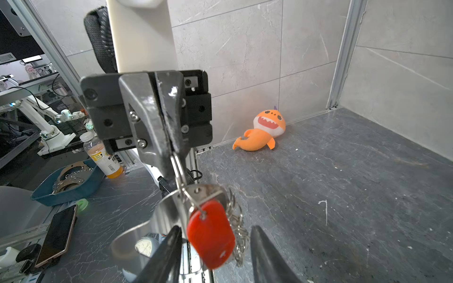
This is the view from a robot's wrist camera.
[request] Report the horizontal and vertical correction that brings the gripper in line with the red-tagged key @ [208, 224]. Answer in a sentence.
[reply] Adjust 0.1 inches left and 0.9 inches up.
